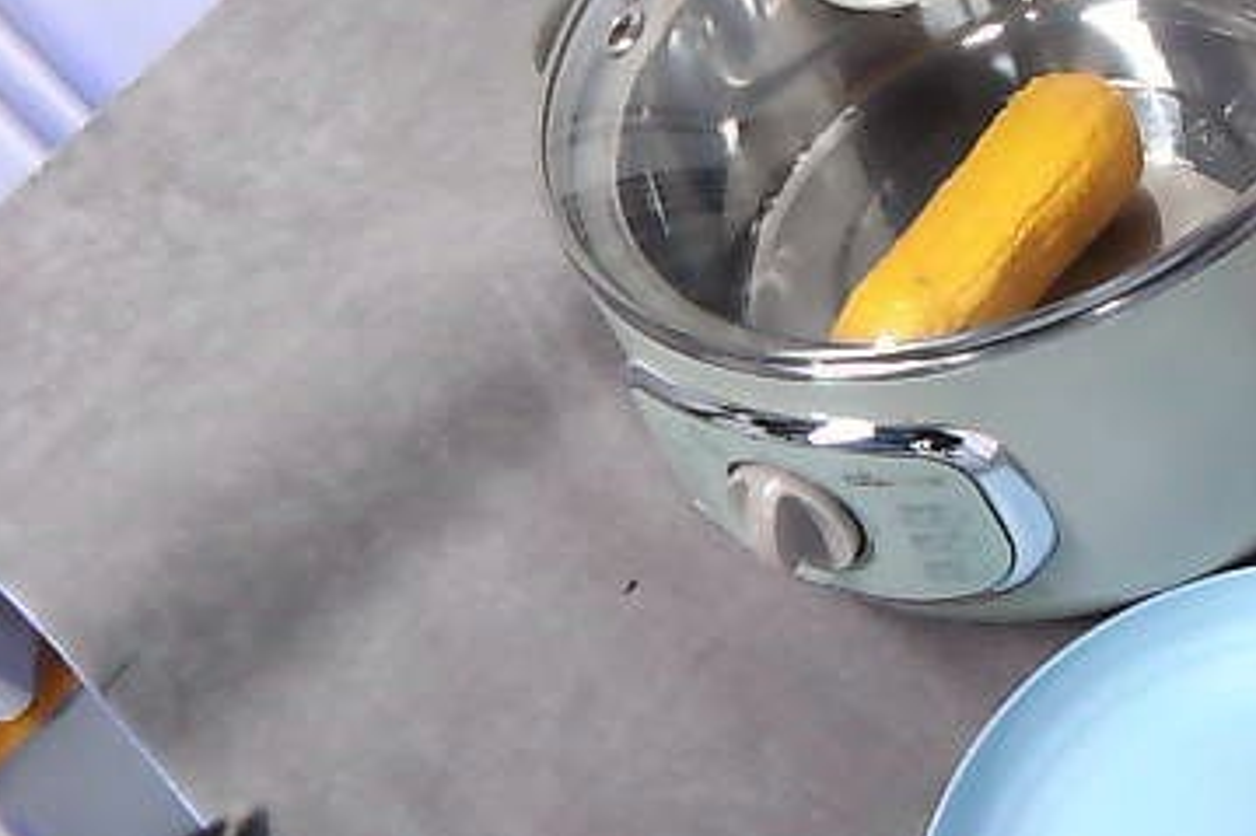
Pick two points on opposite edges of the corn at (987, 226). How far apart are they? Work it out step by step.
Actual size ≈ 4.0 cm
Endpoints: (941, 188), (1052, 279)
Size in pixels = √((1052 − 941)² + (279 − 188)²) = 144 px
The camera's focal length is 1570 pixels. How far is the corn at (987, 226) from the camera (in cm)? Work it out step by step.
Depth = focal length × actual size ÷ size in pixels = 1570 × 4.0 ÷ 144 = 43.6 cm
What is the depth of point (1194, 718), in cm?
42.4
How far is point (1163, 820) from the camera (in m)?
0.41
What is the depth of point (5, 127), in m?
1.38
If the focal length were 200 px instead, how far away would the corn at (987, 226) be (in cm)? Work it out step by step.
Depth = focal length × actual size ÷ size in pixels = 200 × 4.0 ÷ 144 = 5.6 cm
